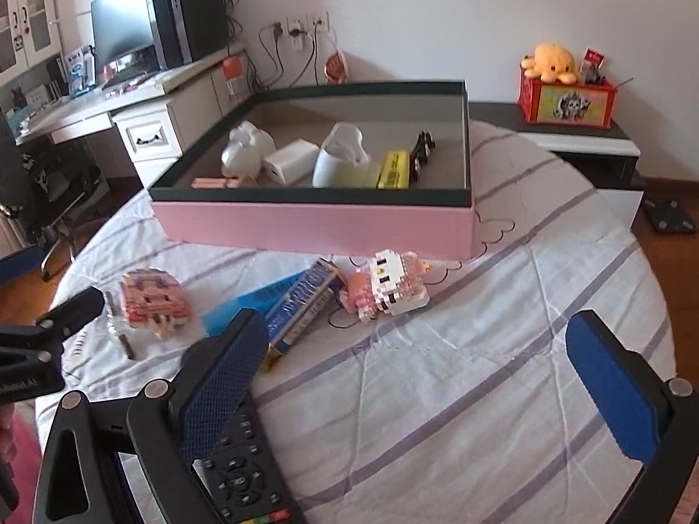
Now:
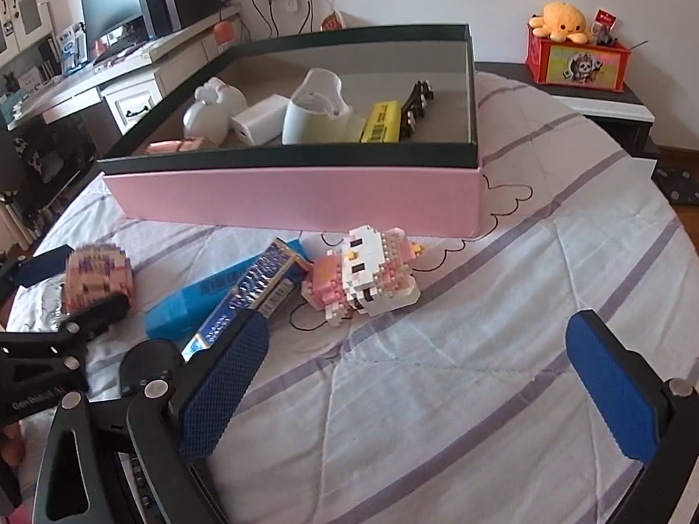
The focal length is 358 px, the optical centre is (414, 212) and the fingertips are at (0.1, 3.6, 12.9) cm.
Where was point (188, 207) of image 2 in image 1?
[230, 233]
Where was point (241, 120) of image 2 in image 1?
[273, 161]
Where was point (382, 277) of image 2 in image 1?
[402, 286]
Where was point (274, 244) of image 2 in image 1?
[318, 262]
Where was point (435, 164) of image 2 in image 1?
[438, 204]
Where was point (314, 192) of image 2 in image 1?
[341, 224]
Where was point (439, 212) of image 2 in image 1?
[441, 241]
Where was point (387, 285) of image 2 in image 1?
[406, 291]
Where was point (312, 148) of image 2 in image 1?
[340, 190]
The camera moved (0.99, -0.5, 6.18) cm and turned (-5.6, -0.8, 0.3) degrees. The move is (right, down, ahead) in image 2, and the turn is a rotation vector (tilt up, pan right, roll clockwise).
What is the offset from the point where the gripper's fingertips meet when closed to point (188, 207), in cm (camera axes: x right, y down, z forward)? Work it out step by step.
Match in image 1: (230, 233)
Lens distortion: too large to triangulate
Depth: about 20.9 cm
Right of the camera: about -15.5 cm
Down from the camera: about -0.3 cm
From the fingertips = (right, down, depth) - fingertips = (-15.5, -0.3, 20.9) - (0.1, 3.6, 12.9) = (-15.6, -3.9, 8.0) cm
Between the fingers? no
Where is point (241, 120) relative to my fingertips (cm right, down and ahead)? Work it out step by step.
Match in image 1: (273, 161)
Lens distortion: too large to triangulate
Depth: about 26.8 cm
Right of the camera: about -14.5 cm
Down from the camera: about -7.7 cm
From the fingertips = (right, down, depth) - fingertips = (-14.5, -7.7, 26.8) - (0.1, 3.6, 12.9) = (-14.6, -11.3, 13.9) cm
Between the fingers? no
